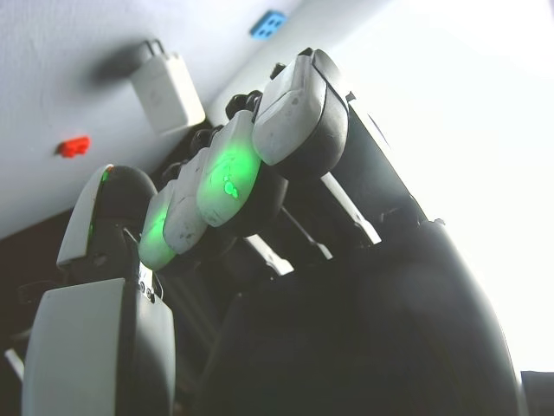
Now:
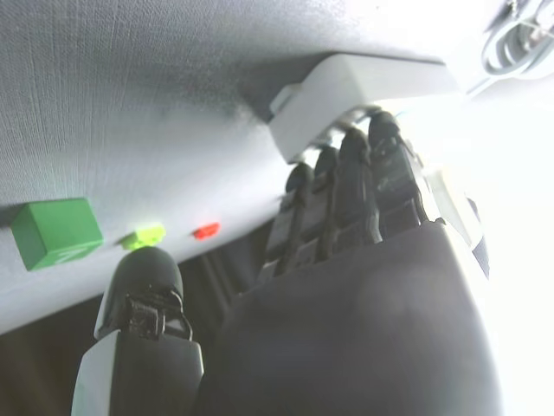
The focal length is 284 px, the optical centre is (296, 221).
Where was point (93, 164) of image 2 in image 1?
out of view
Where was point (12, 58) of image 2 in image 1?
out of view
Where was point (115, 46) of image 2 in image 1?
out of view
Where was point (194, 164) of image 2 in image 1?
out of view
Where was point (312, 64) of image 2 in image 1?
out of view
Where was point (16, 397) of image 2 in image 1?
out of view
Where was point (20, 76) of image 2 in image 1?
out of view
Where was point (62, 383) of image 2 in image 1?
out of view
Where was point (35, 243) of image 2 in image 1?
out of view
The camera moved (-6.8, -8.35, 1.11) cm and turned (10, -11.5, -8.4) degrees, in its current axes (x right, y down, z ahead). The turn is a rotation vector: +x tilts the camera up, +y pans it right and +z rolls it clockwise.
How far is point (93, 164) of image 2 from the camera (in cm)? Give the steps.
Match in image 1: out of view, so can't triangulate
Depth ≈ 14.3 cm
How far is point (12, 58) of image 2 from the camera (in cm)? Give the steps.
Match in image 1: out of view, so can't triangulate
Depth ≈ 7.5 cm
